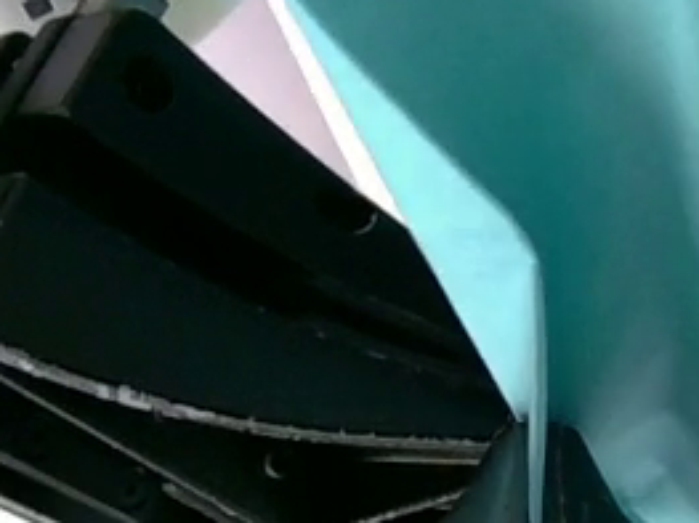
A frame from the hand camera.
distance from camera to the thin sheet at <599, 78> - 4.8 inches.
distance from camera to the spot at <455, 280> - 5.7 inches.
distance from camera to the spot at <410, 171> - 5.7 inches.
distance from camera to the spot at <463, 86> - 5.3 inches.
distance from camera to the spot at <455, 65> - 5.3 inches.
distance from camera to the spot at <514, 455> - 5.0 inches.
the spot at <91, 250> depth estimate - 5.9 inches.
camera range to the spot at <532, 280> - 5.4 inches.
